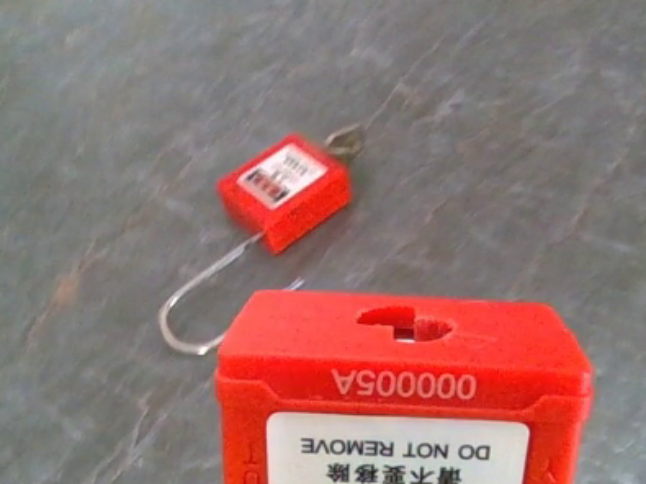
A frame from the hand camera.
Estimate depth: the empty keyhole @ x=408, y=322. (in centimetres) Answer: 7.8
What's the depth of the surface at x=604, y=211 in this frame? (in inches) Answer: 10.9
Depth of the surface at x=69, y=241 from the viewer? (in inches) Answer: 12.1
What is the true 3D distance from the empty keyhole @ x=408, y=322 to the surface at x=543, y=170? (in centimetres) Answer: 24.4
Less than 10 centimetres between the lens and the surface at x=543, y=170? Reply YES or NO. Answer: NO
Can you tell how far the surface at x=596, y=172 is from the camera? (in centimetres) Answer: 29.3
